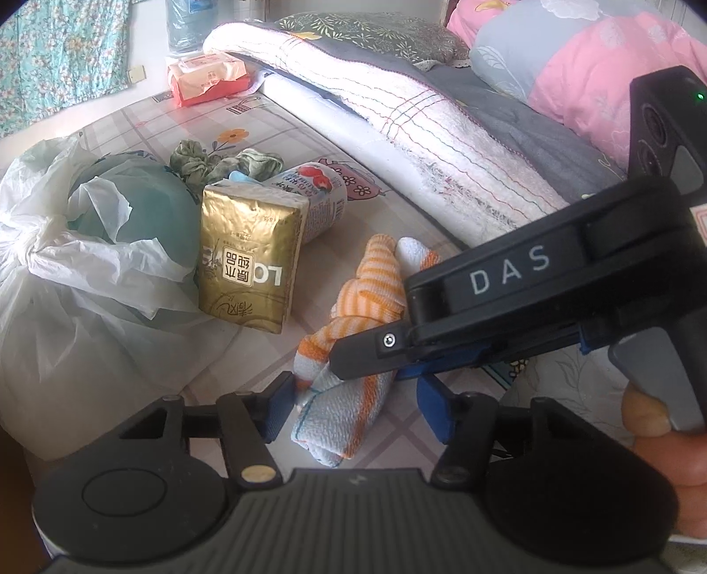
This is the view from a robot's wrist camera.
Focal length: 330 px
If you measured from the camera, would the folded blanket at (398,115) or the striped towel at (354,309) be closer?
the striped towel
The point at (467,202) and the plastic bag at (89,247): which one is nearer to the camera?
the plastic bag at (89,247)
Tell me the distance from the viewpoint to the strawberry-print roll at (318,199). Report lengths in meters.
about 0.199 metres
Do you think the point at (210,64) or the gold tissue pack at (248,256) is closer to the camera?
the gold tissue pack at (248,256)
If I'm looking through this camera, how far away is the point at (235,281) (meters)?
about 0.167 metres
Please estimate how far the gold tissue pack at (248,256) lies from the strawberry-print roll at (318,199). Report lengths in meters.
about 0.065 metres
